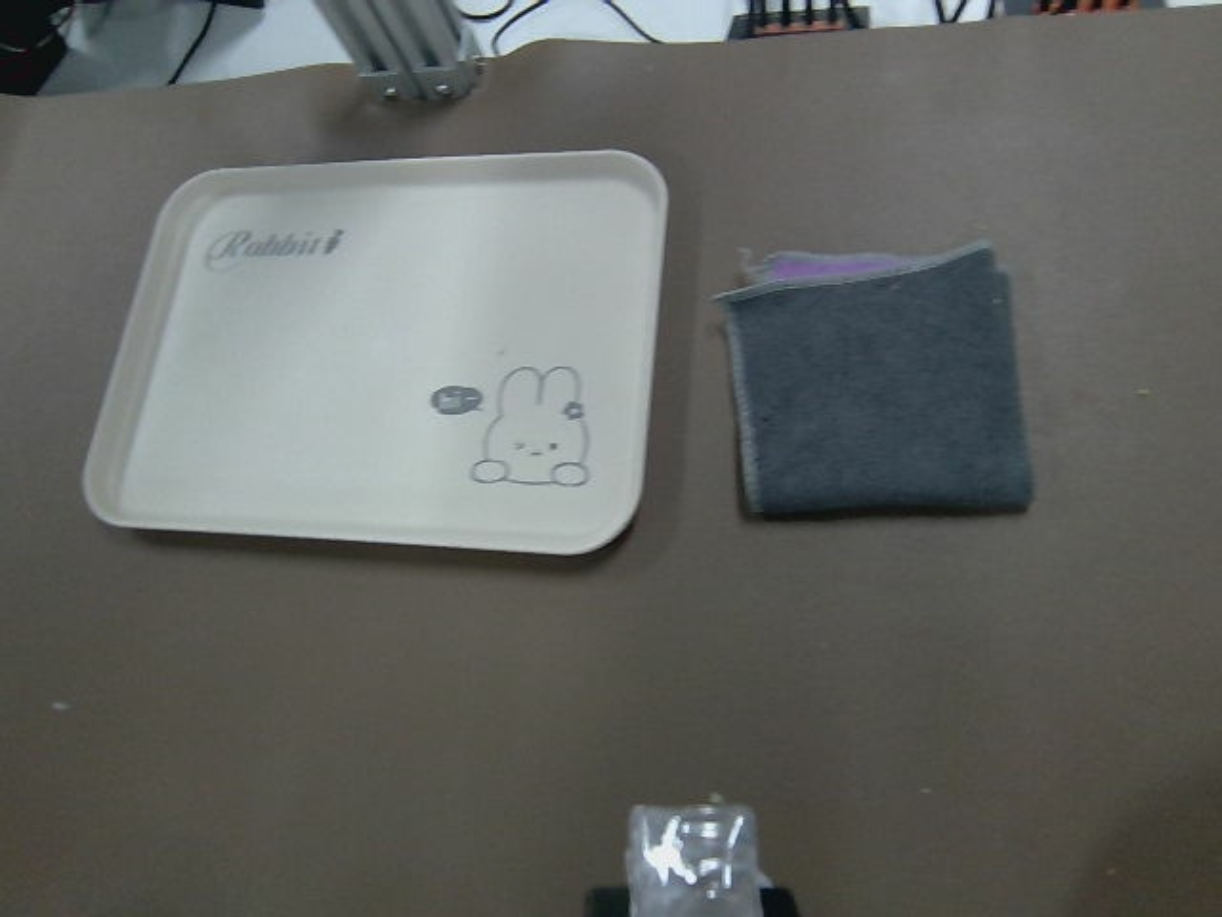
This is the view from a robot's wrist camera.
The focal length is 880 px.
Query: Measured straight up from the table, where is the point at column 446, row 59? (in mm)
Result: 22 mm
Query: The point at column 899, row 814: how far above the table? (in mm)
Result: 0 mm
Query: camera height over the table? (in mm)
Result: 397 mm
